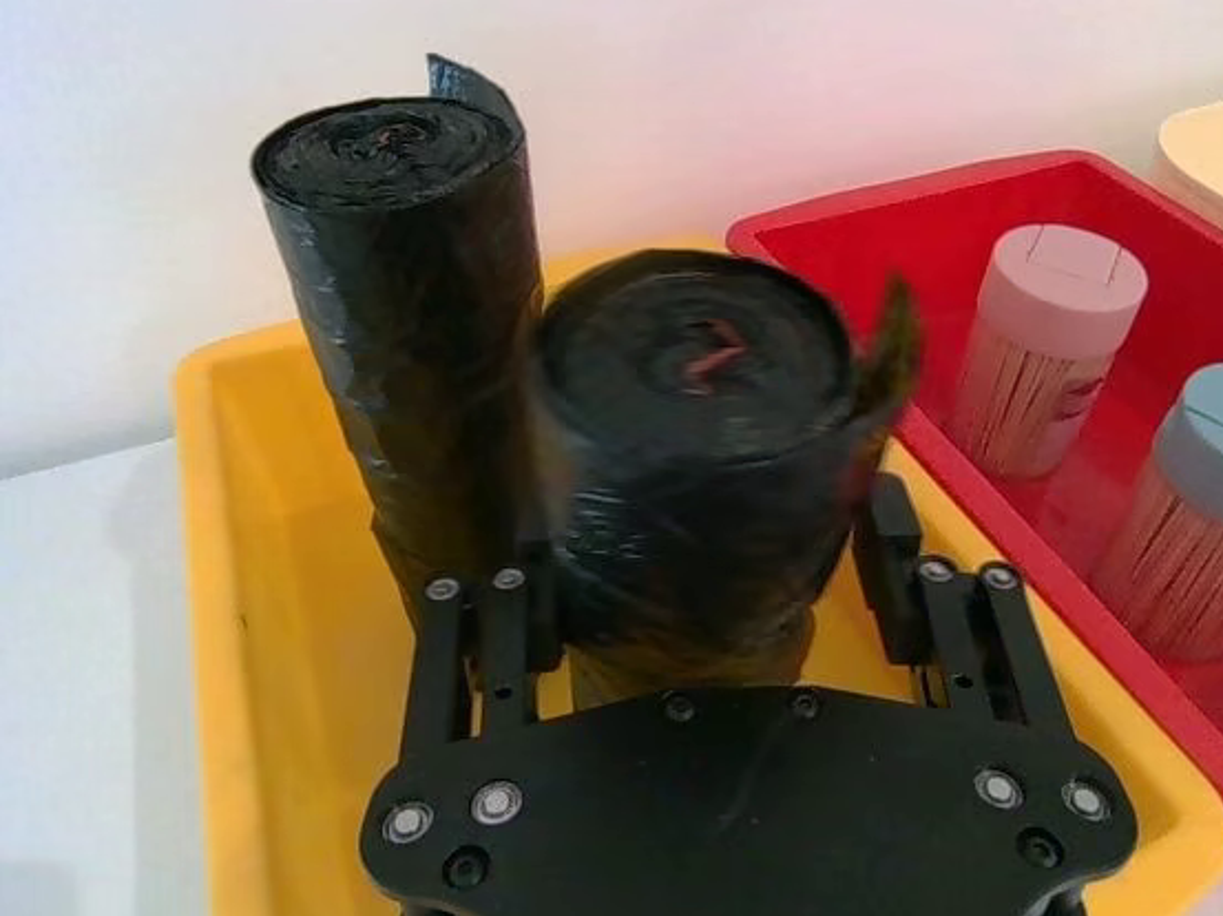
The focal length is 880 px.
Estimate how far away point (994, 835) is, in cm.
9.8
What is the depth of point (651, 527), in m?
0.122
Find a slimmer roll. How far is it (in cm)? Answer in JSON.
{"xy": [394, 198], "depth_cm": 14.5}
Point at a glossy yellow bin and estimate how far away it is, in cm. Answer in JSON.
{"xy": [297, 611], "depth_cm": 26.7}
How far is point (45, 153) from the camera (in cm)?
24.6
